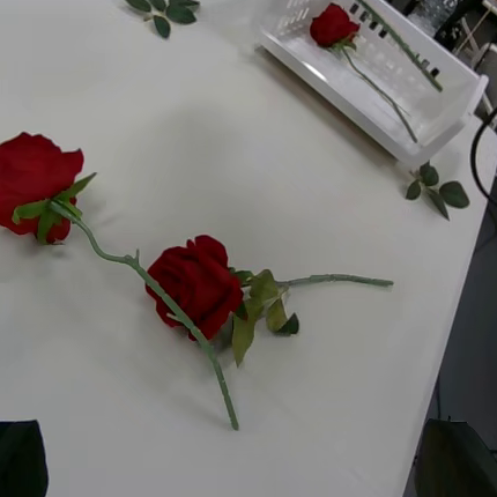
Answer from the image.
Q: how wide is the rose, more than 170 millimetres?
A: no
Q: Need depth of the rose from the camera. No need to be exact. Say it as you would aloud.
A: eight hundred fourteen millimetres
